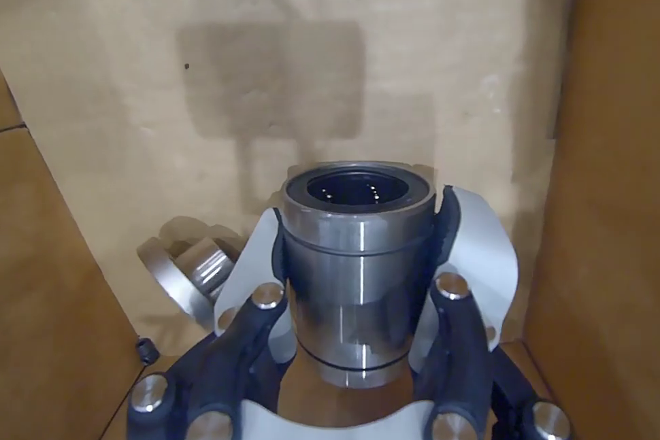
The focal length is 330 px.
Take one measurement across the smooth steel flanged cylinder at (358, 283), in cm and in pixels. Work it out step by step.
Real span: about 8.1 cm
Endpoints: (358, 162), (358, 387)
Span in pixels = 387 - 162 = 225 px
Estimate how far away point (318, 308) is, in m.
0.102
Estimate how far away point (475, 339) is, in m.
0.071
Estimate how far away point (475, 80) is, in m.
0.115
